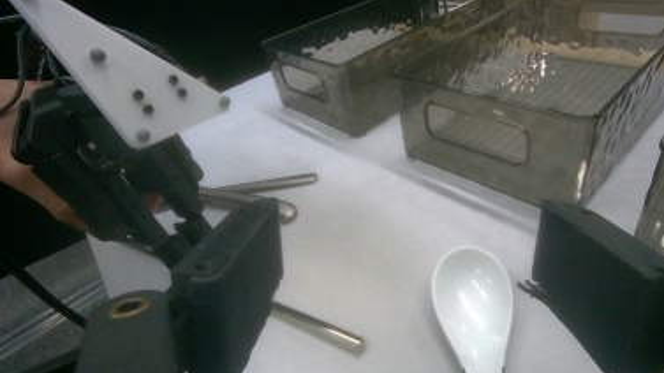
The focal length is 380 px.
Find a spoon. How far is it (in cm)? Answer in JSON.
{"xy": [471, 285], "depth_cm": 21.6}
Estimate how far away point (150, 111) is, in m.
0.189
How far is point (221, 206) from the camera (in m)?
0.332
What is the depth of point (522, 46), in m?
0.417
